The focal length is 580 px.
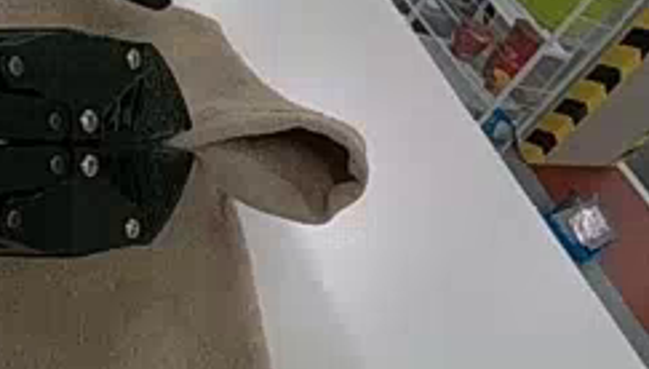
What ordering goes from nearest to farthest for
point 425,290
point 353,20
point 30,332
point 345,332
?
point 30,332
point 345,332
point 425,290
point 353,20

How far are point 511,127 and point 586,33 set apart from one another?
369 millimetres

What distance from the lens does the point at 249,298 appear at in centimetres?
34.8

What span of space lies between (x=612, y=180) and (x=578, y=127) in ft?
2.328

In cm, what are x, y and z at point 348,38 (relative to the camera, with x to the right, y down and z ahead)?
(2.8, -16.6, 64.9)

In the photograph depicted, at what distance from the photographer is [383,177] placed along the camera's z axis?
510mm

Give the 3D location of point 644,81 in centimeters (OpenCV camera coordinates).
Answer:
(136.5, -43.5, 231.1)

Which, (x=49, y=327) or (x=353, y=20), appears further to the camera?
(x=353, y=20)

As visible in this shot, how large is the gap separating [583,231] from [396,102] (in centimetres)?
176.8

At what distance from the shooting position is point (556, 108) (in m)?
2.313

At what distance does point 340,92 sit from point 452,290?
0.223m

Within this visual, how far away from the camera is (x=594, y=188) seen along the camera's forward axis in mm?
2820

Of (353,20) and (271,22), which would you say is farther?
(353,20)

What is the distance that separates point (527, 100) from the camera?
1821mm

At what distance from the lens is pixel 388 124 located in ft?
1.874

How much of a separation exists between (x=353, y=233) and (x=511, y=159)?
214.6cm

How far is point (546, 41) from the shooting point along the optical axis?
5.211 feet

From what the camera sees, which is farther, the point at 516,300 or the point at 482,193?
the point at 482,193

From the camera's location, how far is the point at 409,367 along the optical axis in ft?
1.268

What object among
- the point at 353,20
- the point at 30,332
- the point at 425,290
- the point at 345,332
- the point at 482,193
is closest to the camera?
the point at 30,332

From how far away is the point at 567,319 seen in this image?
50.1 centimetres

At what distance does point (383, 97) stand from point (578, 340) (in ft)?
0.975

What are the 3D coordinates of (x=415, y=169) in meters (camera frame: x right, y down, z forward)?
(0.086, -0.014, 0.541)
